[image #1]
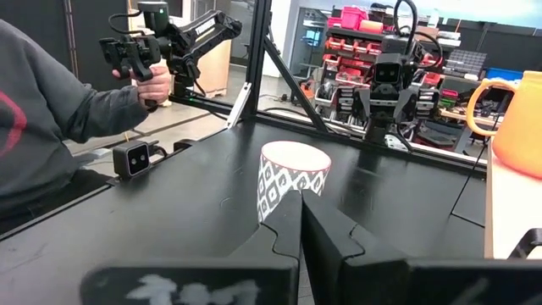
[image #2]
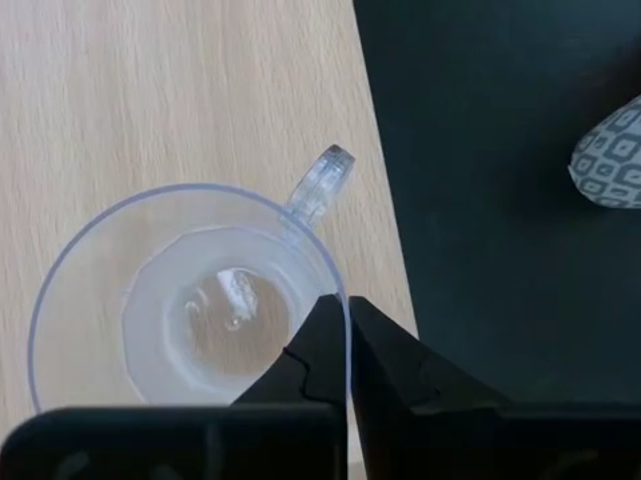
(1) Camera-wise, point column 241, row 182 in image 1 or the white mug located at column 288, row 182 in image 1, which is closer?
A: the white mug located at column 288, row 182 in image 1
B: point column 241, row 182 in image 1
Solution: A: the white mug located at column 288, row 182 in image 1
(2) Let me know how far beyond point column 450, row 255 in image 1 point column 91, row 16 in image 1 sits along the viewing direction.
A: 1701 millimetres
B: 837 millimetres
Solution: A: 1701 millimetres
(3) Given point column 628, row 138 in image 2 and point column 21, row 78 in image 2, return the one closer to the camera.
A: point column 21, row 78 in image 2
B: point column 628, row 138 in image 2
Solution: A: point column 21, row 78 in image 2
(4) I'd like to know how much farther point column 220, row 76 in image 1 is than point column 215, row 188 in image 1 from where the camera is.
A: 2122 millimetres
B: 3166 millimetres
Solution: B: 3166 millimetres
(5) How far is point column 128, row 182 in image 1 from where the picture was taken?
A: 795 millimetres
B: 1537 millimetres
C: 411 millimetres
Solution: C: 411 millimetres
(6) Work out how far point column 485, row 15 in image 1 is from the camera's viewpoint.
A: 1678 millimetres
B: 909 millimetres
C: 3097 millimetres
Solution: C: 3097 millimetres
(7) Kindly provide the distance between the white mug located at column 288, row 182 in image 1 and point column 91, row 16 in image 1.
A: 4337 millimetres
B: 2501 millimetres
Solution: B: 2501 millimetres
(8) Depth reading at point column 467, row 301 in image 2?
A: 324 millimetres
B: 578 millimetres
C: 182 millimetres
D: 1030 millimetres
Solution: A: 324 millimetres
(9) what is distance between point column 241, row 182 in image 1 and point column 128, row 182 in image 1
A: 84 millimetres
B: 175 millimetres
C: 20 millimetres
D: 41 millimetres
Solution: B: 175 millimetres
